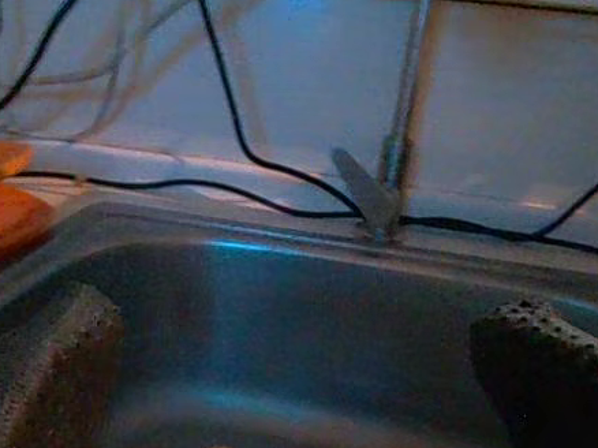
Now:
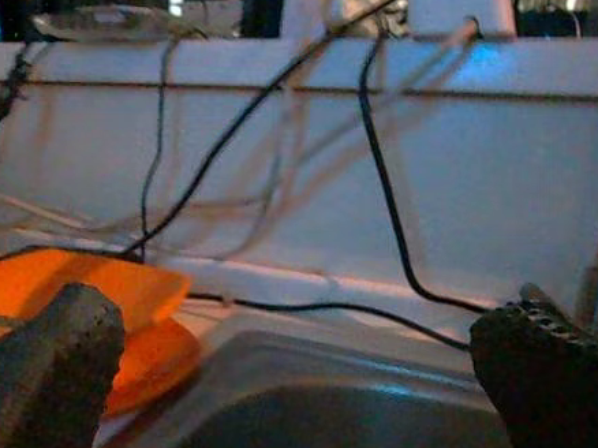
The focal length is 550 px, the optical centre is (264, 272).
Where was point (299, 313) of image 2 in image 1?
[150, 190]
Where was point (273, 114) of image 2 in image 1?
out of view
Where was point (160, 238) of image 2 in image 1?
[7, 118]
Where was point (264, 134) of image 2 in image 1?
[108, 11]
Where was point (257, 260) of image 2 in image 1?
[108, 141]
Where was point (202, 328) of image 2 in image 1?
[53, 201]
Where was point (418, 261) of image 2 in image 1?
[254, 136]
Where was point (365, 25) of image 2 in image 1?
out of view
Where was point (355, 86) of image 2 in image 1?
out of view
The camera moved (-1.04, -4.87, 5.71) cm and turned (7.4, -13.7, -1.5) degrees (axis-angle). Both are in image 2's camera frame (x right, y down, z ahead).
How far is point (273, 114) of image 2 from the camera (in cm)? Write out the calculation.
Match in image 1: out of view, so can't triangulate
Depth by eye ≈ 46.2 cm
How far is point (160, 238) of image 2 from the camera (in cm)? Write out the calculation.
Match in image 1: (7, 118)
Lens distortion: small
With the camera's turn undone = (7, 118) rotated by (-7.4, 13.7, 1.5) degrees = (161, 197)
Disparity in y = 197 − 238 = -41 px
Pixels from centre = 197 − 272 = -75 px
Depth = (focal length × move down − pixels from centre × move ahead) / disparity = (550 × (-4.87) − (-75) × 5.71) / (-41) = (-2678.5 − (-428.25)) / (-41) = -2250.25 / (-41) = 54.9 cm
